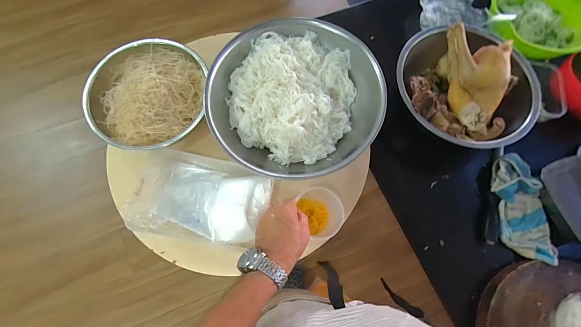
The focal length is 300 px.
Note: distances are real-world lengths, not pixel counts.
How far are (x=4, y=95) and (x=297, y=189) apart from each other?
1.620 m

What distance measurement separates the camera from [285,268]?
0.424 m

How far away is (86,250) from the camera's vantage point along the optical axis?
4.159ft

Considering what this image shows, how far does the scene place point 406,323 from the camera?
0.324 meters

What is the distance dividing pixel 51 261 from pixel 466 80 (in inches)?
63.07

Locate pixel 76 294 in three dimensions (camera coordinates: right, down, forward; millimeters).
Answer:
(-903, 551, 1274)

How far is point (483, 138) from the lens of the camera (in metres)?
0.667

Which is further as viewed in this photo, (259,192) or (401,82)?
(401,82)

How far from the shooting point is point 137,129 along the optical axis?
58.0 centimetres

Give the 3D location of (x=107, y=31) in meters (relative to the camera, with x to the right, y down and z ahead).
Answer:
(-0.900, -0.648, 1.472)

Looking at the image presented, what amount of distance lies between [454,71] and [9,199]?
2.104 metres

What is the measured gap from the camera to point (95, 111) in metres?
0.605

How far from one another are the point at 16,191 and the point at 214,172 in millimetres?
1578

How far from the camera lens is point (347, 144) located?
0.622 metres

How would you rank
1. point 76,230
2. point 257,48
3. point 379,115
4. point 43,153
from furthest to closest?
point 43,153
point 76,230
point 257,48
point 379,115

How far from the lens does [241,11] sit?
1678 millimetres

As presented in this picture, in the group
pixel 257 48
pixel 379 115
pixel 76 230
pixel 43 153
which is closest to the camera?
pixel 379 115

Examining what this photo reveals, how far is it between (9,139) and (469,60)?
198.3 centimetres

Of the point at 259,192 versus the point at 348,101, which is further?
the point at 348,101

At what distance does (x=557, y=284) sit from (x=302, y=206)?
0.538 metres

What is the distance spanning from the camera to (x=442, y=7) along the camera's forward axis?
78.9 cm

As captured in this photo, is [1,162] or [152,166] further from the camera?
[1,162]

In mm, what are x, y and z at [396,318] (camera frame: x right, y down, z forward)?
(120, 175, 338)
